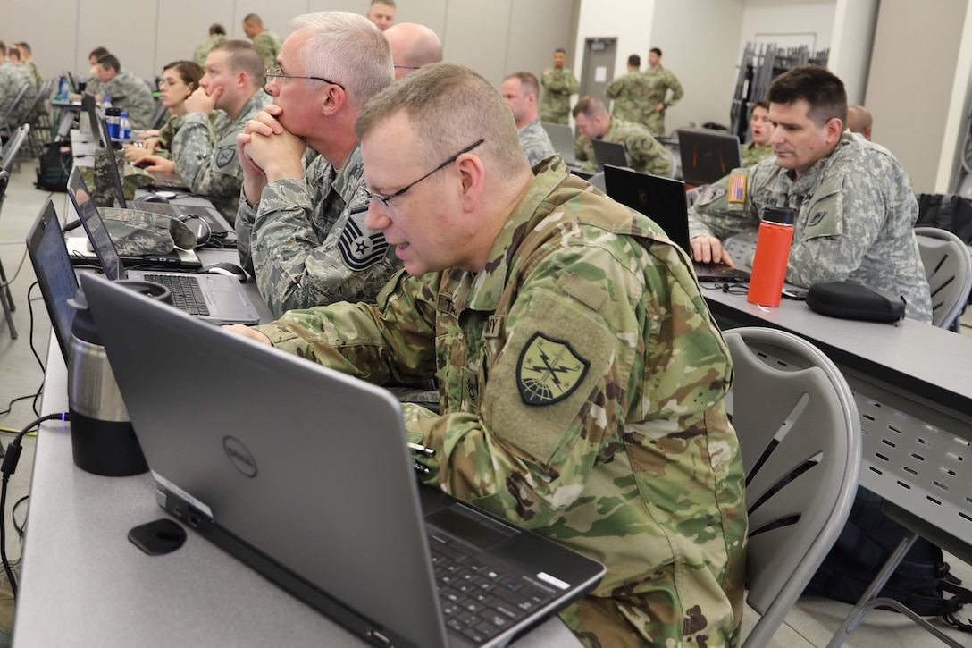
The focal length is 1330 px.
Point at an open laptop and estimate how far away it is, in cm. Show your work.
Pixel: (183, 285)
Edges: (68, 194), (256, 322)
Size in pixels = √((256 - 68)² + (322 - 194)²) = 227 px
Actual size ≈ 34.5 cm
Distance = focal length · actual size / size in pixels = 1330 · 34.5 / 227 = 202.1 cm
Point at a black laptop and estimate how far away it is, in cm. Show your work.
Pixel: (664, 213)
Edges: (607, 165), (739, 282)
Size in pixels = √((739 - 607)² + (282 - 165)²) = 176 px
Actual size ≈ 31.3 cm
Distance = focal length · actual size / size in pixels = 1330 · 31.3 / 176 = 236.5 cm
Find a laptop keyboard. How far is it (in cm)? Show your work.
Pixel: (479, 593)
Edges: (429, 546), (520, 619)
Size in pixels = √((520 - 429)² + (619 - 546)²) = 117 px
Actual size ≈ 11.2 cm
Distance = focal length · actual size / size in pixels = 1330 · 11.2 / 117 = 127.3 cm
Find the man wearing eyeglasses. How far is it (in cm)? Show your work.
Pixel: (323, 193)
Edges: (300, 307), (327, 12)
Size in pixels = √((327 - 300)² + (307 - 12)²) = 296 px
Actual size ≈ 46.4 cm
Distance = focal length · actual size / size in pixels = 1330 · 46.4 / 296 = 208.5 cm
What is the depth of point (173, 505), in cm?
136.9
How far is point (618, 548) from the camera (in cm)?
143.4
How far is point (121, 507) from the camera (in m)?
1.381
